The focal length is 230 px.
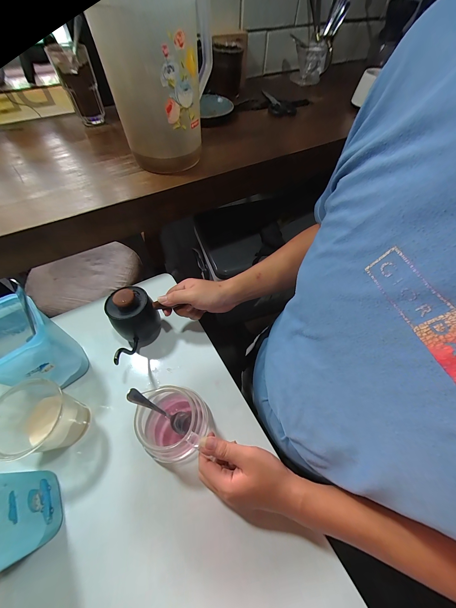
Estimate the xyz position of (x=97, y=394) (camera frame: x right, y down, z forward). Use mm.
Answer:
(-224, 155, 394)

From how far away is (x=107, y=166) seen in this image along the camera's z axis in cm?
46.0

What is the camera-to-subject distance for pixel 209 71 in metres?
0.43

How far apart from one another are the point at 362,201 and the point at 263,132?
1.619ft

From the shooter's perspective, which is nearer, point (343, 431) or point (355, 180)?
point (355, 180)

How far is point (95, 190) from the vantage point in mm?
421

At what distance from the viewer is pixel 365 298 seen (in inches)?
6.94

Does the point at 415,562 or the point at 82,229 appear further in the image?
the point at 82,229

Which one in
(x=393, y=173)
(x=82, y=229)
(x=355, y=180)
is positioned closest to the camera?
(x=393, y=173)

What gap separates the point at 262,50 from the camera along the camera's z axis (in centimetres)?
69.6

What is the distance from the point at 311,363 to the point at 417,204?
0.17 m

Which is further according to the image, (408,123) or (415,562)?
(415,562)

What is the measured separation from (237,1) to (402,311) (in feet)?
2.89

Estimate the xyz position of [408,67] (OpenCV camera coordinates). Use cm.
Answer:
(12.9, -16.9, 16.4)

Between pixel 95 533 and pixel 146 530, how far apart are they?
0.07m

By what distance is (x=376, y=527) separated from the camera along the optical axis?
0.23m

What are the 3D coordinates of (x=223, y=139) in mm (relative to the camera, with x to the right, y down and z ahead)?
(-11, -379, 527)

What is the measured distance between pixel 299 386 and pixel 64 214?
0.45 metres

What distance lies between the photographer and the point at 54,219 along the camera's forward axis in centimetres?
37.3

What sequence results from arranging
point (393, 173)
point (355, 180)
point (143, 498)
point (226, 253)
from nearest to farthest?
point (393, 173) → point (355, 180) → point (143, 498) → point (226, 253)

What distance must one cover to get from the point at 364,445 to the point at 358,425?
0.02m

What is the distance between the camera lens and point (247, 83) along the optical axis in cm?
69.2

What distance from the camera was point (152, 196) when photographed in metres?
0.43
